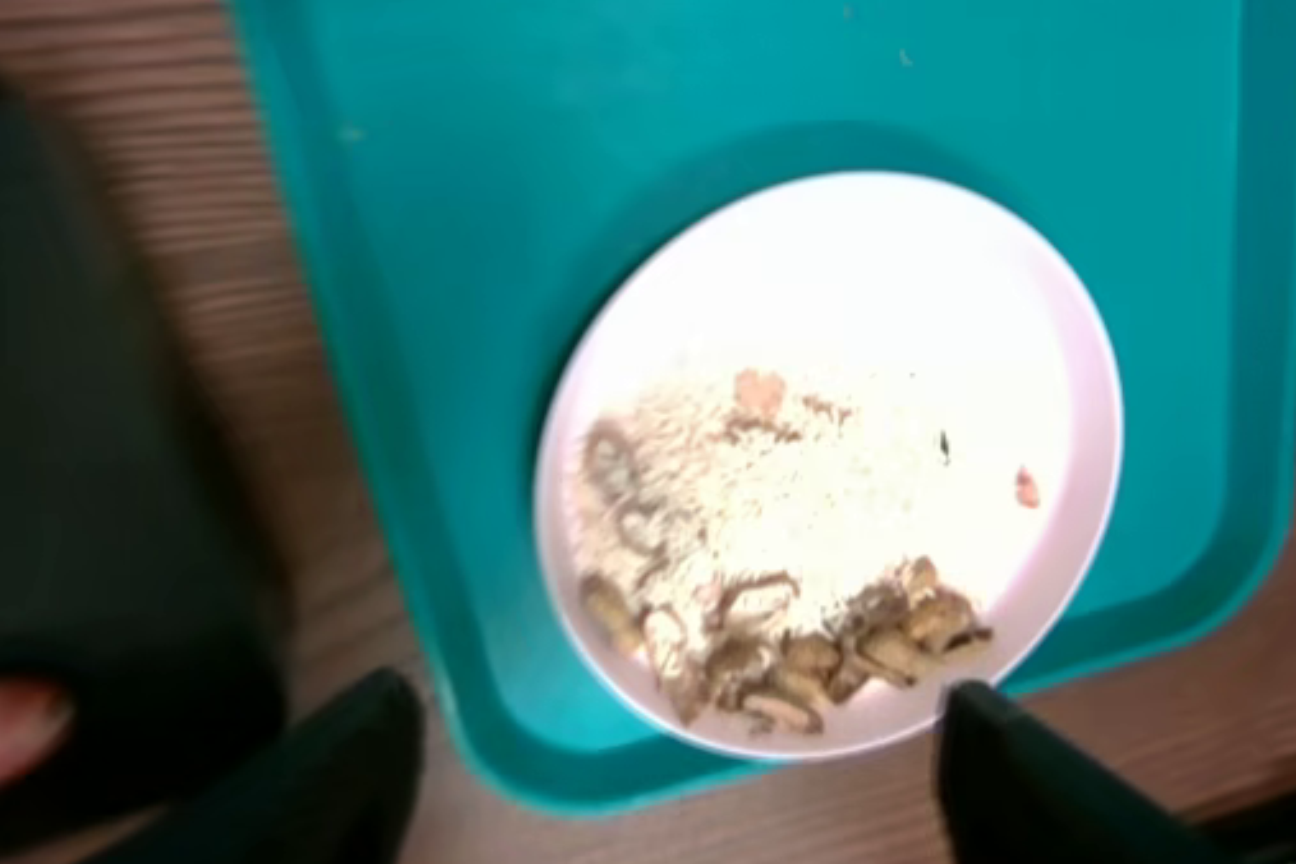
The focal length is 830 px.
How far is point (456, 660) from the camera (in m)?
0.25
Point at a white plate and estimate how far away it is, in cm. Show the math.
Location: (870, 267)
Endpoints: (609, 685), (1050, 244)
Size in the image = sqrt((1050 - 609)^2 + (685 - 244)^2) = 624 px
Actual size ≈ 18.5 cm
Depth = focal length * actual size / size in the image = 830 * 18.5 / 624 = 24.6 cm
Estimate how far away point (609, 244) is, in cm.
23.6
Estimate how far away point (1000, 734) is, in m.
0.08
